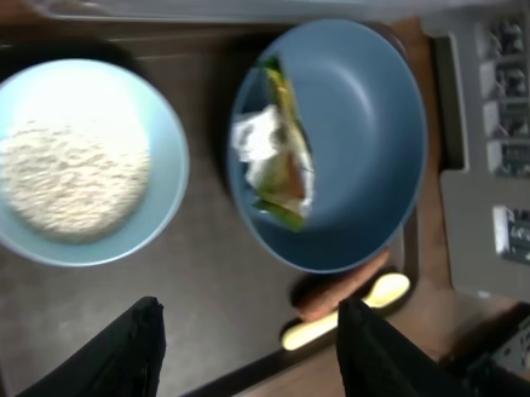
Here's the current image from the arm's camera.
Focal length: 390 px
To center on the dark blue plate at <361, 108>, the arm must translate right.
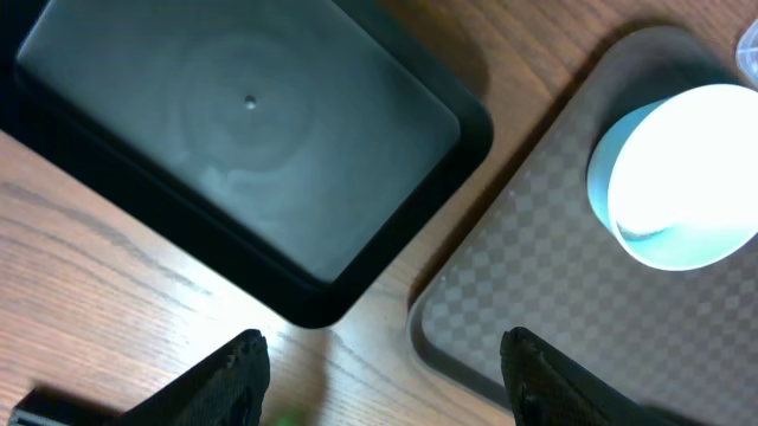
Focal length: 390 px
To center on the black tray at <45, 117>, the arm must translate left.
